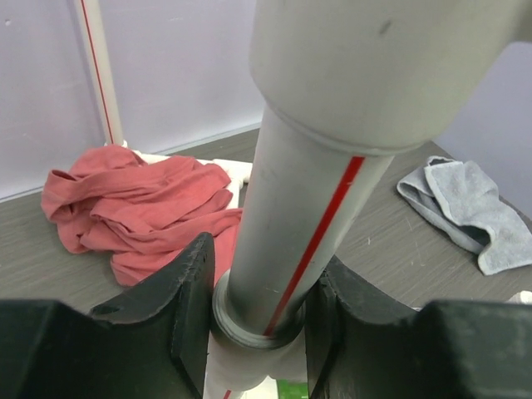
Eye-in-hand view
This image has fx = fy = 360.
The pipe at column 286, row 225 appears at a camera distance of 0.077 m.
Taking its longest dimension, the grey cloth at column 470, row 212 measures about 0.220 m.
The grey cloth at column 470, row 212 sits 0.590 m from the camera.
